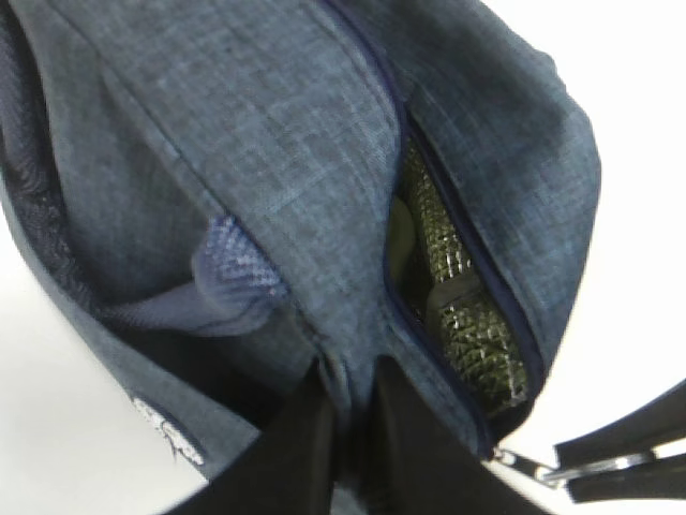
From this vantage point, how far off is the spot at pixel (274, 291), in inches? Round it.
Around 4 inches.
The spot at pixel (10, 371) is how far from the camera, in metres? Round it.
Around 0.25 metres.
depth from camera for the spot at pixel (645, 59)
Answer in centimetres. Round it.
Around 46 centimetres.
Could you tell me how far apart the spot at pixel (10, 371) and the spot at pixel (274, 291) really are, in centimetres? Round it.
Around 22 centimetres.
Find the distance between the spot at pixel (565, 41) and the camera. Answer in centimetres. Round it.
Around 46 centimetres.
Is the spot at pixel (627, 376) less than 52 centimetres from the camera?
Yes.
